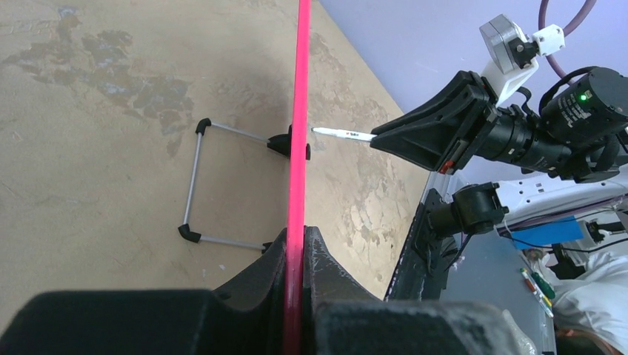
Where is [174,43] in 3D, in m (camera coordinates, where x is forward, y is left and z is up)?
(0.426, 0.195, 0.186)

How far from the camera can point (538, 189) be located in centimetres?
53.9

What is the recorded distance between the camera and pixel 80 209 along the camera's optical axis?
0.935 feet

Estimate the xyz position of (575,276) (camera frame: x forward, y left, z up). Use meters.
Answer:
(0.941, -0.770, -0.288)

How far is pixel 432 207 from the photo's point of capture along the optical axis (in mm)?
702

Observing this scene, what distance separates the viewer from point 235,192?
0.40 metres

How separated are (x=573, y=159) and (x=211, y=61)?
476 millimetres

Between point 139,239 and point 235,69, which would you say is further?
point 235,69

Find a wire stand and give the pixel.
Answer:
(194, 181)

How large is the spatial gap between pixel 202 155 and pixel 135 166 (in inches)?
3.06

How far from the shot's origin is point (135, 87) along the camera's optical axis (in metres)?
0.36

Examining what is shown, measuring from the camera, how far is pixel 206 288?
0.33 m

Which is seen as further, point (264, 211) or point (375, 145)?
point (264, 211)

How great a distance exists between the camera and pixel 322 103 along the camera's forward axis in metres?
0.60

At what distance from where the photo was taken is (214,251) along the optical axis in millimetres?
351

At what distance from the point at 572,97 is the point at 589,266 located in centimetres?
90.7

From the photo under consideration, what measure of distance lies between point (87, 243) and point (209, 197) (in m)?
0.13

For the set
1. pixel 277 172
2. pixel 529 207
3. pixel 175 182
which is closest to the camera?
pixel 175 182
